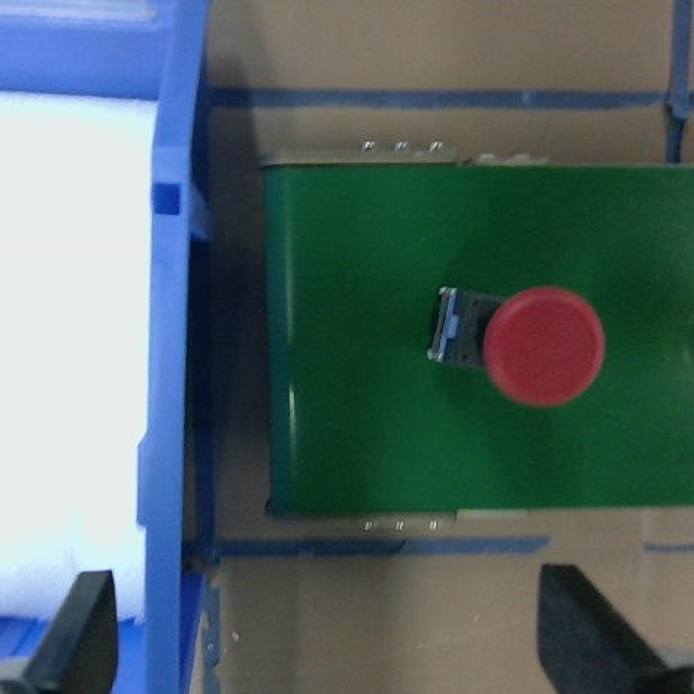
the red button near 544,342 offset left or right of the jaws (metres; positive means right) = 0.088
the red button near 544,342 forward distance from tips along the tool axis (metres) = 0.101
